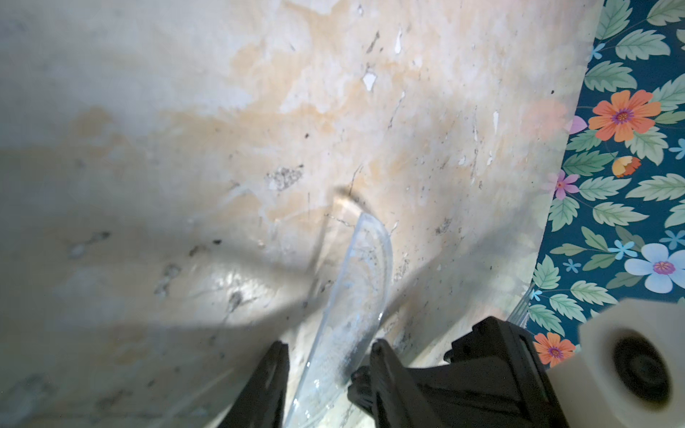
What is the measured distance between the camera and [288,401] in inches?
4.15

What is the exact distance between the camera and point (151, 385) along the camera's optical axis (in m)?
0.066

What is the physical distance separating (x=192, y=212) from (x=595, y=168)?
75.7 centimetres

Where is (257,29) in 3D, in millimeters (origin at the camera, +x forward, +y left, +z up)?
(68, 24, 49)

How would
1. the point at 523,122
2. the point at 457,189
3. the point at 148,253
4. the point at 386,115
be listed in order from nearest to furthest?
the point at 148,253, the point at 386,115, the point at 457,189, the point at 523,122

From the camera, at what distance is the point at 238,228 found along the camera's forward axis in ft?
0.246

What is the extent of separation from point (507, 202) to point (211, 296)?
0.320m

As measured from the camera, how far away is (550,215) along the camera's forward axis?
1.978 feet

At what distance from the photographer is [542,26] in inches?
9.61

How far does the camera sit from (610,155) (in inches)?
20.59

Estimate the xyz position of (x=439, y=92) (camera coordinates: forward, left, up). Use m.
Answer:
(0.140, -0.055, 0.065)

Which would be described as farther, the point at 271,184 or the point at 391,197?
the point at 391,197

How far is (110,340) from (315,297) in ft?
0.215

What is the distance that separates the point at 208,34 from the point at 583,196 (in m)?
0.758

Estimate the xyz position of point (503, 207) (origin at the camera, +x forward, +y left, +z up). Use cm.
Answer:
(28.5, -18.4, 0.7)

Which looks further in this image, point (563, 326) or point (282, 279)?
point (563, 326)

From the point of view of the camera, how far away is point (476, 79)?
0.553ft

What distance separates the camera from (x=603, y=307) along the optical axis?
0.565m

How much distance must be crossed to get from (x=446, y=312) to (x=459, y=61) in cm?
18.7

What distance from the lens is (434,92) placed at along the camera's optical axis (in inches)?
5.39

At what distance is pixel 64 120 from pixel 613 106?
2.540 feet

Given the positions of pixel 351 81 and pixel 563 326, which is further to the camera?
pixel 563 326

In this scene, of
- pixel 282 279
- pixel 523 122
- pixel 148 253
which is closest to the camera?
pixel 148 253
